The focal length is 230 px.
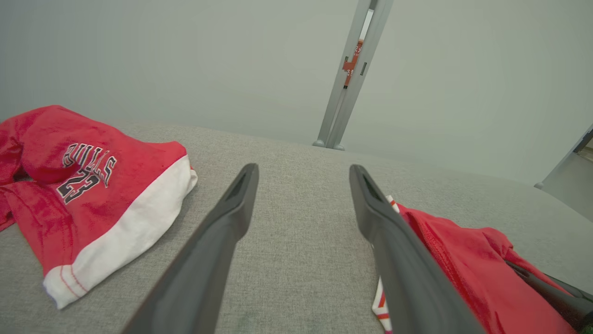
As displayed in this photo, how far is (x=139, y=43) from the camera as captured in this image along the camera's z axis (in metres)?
0.563

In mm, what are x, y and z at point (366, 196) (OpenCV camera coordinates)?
(27, 15, 87)

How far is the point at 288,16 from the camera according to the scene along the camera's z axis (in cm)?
55.9

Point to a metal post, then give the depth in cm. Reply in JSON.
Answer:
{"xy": [347, 79], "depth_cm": 65.0}

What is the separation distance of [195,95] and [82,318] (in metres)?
0.603

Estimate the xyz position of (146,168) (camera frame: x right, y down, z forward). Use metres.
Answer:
(-0.133, 0.009, 0.197)

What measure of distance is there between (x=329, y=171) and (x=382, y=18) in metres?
0.470

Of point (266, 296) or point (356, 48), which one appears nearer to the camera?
point (266, 296)

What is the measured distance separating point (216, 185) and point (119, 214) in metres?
0.098

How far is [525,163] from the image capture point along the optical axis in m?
0.846

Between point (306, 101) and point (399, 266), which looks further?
point (306, 101)

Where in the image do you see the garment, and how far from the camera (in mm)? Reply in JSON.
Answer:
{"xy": [463, 260], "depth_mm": 217}

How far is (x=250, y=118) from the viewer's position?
692mm

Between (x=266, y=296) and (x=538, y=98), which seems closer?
(x=266, y=296)

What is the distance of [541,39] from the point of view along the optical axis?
2.005 feet

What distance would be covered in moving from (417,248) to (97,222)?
0.719ft

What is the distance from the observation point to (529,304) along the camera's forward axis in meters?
0.196

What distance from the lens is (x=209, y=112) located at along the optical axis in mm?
674

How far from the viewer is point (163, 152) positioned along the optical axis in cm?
22.0
